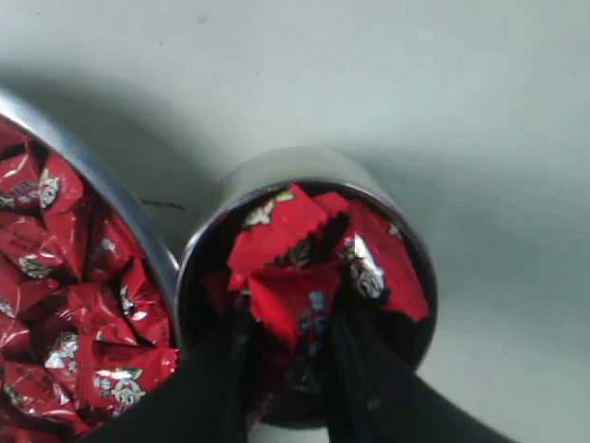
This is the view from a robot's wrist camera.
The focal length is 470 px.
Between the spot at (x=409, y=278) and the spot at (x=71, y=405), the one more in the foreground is the spot at (x=409, y=278).
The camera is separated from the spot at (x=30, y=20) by 18cm.
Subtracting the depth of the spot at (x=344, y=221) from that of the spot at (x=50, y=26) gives 7cm.
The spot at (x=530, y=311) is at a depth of 21cm.
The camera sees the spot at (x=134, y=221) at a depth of 16cm.
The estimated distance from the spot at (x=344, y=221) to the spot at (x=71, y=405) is 15cm.
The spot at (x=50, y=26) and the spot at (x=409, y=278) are 16cm apart.
